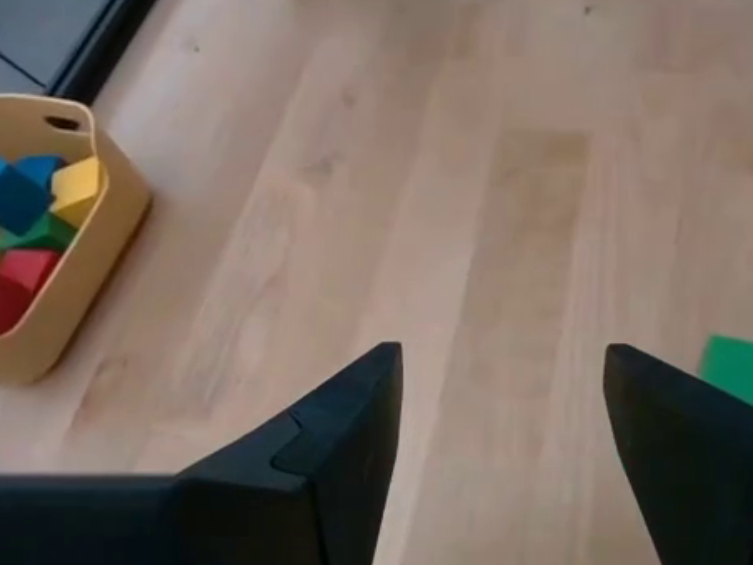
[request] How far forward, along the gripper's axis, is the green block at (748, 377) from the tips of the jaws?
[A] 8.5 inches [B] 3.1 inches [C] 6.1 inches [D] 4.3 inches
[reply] B
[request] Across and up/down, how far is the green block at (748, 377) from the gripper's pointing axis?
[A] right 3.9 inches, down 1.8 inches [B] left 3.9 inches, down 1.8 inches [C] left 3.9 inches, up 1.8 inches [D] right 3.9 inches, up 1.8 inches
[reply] A
